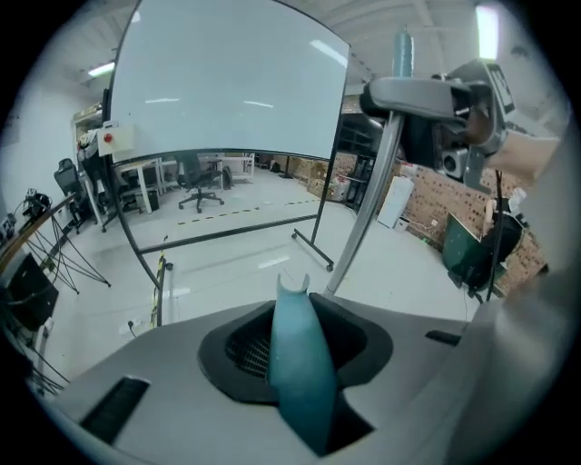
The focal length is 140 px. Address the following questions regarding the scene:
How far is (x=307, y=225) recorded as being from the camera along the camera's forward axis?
171.9 centimetres

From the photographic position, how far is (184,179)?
1.392m

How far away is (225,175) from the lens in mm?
2435

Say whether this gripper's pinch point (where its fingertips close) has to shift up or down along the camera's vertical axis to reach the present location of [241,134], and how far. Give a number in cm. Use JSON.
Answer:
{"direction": "up", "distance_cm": 47.1}

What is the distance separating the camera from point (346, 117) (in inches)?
72.48

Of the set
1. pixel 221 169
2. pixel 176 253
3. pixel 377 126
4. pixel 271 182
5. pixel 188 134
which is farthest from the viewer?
pixel 271 182

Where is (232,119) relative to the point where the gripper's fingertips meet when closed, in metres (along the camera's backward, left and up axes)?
(-0.346, 0.255, 0.516)

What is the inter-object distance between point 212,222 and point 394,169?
301.3 cm

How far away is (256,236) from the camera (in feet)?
4.526

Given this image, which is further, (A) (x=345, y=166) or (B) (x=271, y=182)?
(B) (x=271, y=182)

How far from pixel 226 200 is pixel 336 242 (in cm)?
179.2

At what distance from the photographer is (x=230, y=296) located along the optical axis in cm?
80.1

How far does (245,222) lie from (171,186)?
217.4 centimetres

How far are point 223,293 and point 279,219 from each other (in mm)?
1140

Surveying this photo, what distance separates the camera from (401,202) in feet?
5.878

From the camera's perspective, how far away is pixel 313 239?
1.215 m

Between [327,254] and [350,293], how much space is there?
0.442m

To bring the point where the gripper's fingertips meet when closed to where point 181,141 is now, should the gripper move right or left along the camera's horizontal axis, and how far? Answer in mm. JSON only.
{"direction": "left", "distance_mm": 444}

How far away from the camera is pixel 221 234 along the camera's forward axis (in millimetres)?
721

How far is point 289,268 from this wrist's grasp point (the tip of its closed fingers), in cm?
101.2

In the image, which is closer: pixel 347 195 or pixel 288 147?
pixel 288 147

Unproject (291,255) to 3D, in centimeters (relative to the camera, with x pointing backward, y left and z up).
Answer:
(-121.4, 0.1, -23.3)

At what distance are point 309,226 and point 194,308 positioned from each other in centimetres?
142.2

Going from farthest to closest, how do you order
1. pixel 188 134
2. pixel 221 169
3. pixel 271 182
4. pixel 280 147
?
pixel 271 182 → pixel 221 169 → pixel 280 147 → pixel 188 134

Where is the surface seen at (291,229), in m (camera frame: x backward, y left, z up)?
(-1.594, 0.001, 0.005)

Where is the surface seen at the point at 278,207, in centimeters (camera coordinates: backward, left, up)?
(-208.6, 21.1, 34.3)

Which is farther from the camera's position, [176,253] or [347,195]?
[347,195]
